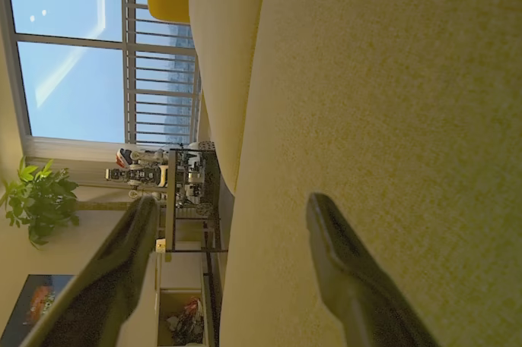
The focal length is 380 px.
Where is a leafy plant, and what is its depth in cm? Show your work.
Pixel: (40, 199)
Opposite edges: (40, 169), (43, 244)
Size in the image = sqrt((43 - 40)^2 + (244 - 169)^2) = 75 px
Actual size ≈ 75.3 cm
Distance = focal length * actual size / size in the image = 380 * 75.3 / 75 = 381.5 cm
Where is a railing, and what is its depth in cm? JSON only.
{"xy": [162, 81], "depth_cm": 432.7}
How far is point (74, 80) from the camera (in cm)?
424.9
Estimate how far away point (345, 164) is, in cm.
19.8
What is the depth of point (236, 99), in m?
0.73
